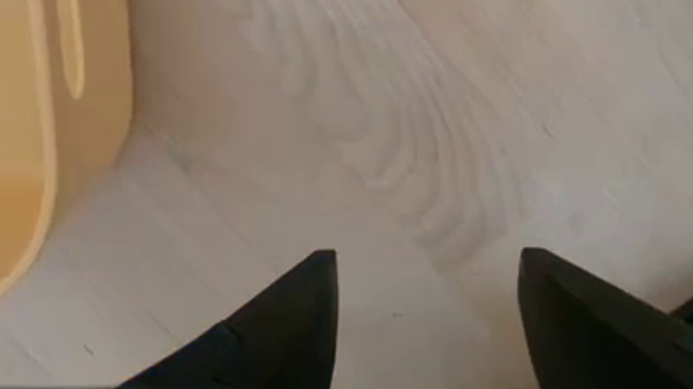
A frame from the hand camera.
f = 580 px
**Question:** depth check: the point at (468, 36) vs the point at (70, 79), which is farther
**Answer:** The point at (468, 36)

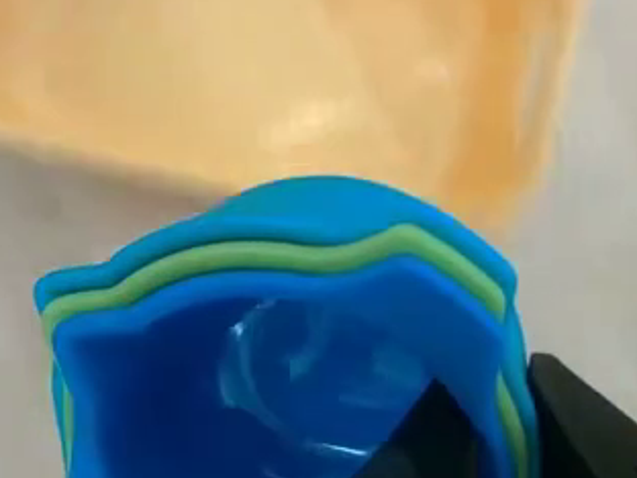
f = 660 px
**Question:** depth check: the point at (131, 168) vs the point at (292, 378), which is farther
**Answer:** The point at (131, 168)

